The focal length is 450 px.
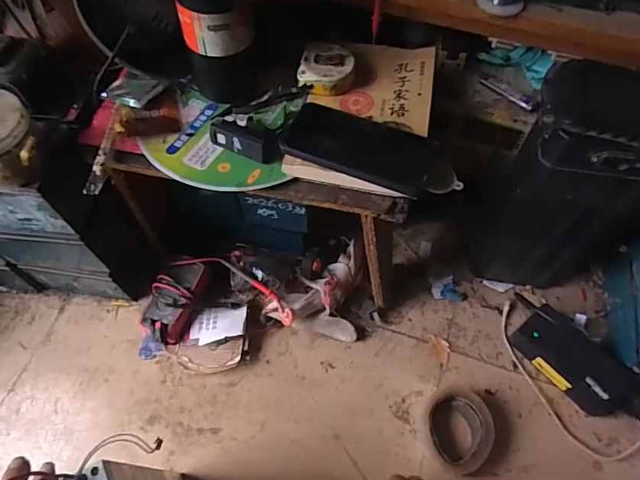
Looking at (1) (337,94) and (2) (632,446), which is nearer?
(1) (337,94)

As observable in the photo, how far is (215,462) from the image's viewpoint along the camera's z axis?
2.033ft

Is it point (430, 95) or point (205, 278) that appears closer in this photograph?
point (430, 95)

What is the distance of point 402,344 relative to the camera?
0.708 m

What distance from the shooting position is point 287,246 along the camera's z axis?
754mm

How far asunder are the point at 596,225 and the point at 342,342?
0.383 meters

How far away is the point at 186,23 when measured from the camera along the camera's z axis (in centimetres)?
48.1

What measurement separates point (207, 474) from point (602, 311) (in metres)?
0.649

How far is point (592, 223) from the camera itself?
0.552m

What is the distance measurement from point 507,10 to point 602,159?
19.8 cm

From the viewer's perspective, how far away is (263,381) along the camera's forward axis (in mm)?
680

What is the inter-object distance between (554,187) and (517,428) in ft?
1.183

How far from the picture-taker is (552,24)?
0.499m

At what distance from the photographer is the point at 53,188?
0.529m

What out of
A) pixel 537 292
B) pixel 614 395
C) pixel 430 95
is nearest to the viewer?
pixel 430 95

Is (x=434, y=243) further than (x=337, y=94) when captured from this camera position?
Yes

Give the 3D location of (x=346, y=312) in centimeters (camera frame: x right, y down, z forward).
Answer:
(4.4, 11.8, 73.3)

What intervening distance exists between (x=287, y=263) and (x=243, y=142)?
0.972ft

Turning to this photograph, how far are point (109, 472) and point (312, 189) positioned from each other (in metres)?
0.330

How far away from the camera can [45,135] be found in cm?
52.4

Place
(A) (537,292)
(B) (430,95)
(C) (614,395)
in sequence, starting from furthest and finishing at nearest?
(A) (537,292), (C) (614,395), (B) (430,95)

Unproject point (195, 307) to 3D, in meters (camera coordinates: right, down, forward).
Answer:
(-0.190, 0.103, 0.692)

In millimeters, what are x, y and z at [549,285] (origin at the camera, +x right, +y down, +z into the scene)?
(384, 77, 759)
